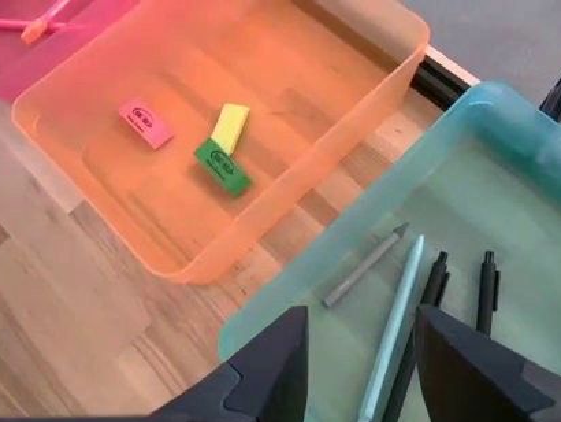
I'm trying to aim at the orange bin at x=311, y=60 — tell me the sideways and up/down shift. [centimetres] left by 2.4; up by 7.3
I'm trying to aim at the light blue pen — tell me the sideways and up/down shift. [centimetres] right by 3.5; down by 12.0
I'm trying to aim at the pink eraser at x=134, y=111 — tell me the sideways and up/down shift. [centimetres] left by 17.2; up by 3.3
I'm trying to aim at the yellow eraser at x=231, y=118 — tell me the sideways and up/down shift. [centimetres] left by 8.9; up by 2.7
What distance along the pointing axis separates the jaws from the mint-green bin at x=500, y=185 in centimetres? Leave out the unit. 24.6
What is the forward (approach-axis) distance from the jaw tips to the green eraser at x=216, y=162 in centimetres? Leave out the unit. 25.4
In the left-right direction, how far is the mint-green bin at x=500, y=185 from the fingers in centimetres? right by 12.6
